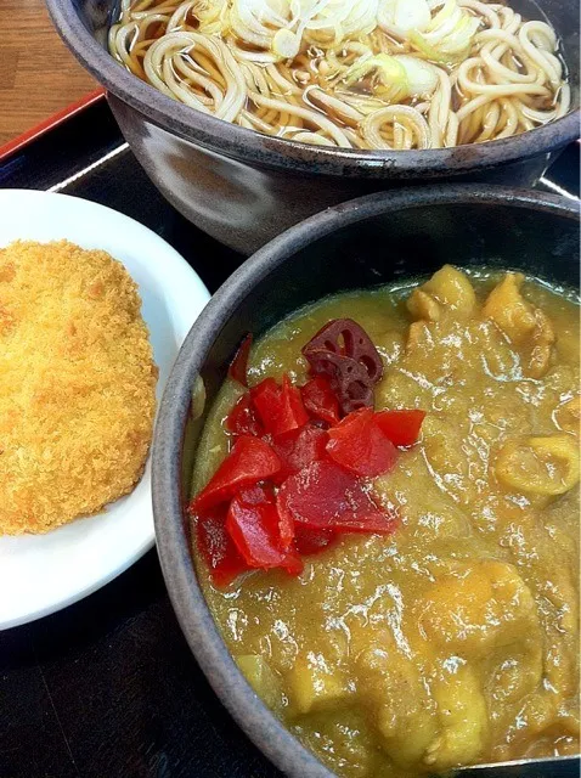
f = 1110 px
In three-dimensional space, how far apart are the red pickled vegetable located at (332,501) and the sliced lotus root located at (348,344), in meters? 0.045 m.
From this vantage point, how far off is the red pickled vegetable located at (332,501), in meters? 0.253 m.
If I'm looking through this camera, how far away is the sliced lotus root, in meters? 0.279 m.
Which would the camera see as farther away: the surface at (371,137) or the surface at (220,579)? The surface at (371,137).
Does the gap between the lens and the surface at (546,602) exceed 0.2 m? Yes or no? Yes.
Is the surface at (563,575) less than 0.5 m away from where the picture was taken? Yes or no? Yes.
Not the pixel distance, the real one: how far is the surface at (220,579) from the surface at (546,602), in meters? 0.073 m.
